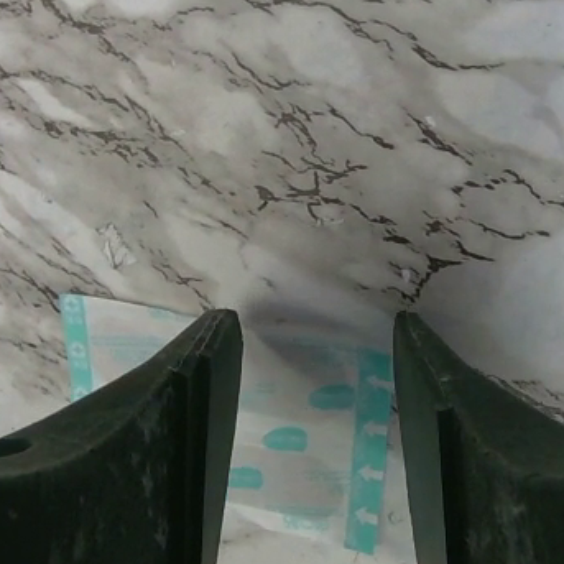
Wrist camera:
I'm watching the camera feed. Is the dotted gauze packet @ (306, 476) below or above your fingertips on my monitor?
Below.
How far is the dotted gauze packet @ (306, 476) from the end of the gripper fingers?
5.0 centimetres.
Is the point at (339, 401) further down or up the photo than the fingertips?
Down.
